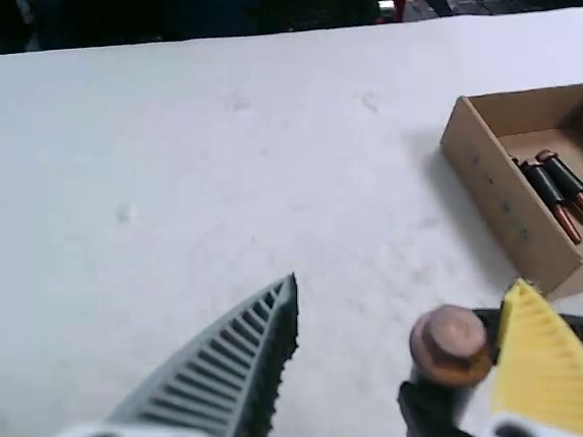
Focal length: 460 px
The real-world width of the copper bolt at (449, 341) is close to 2cm.
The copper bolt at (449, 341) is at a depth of 11cm.
